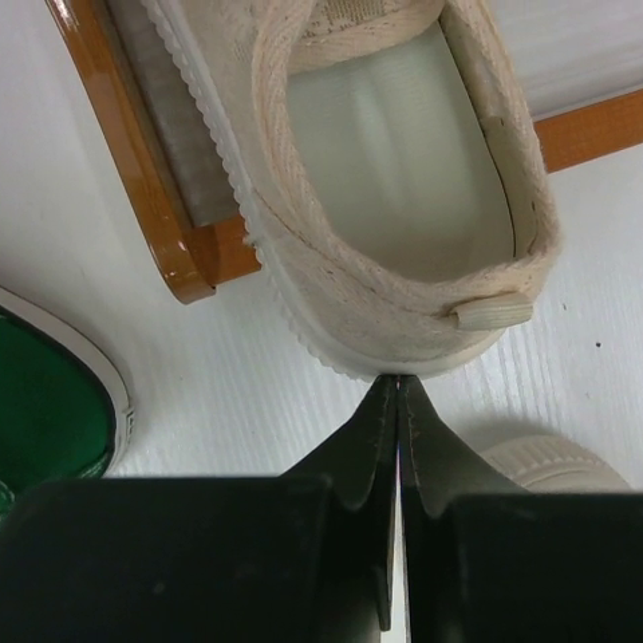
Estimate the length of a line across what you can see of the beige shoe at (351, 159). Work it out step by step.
Actual size: about 7.9 cm
Edge pixels: (241, 210), (518, 84)
Size in pixels = sqrt((518 - 241)^2 + (210 - 84)^2) = 304 px
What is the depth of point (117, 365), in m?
0.193
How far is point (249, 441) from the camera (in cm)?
20.5
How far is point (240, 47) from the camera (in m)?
0.119
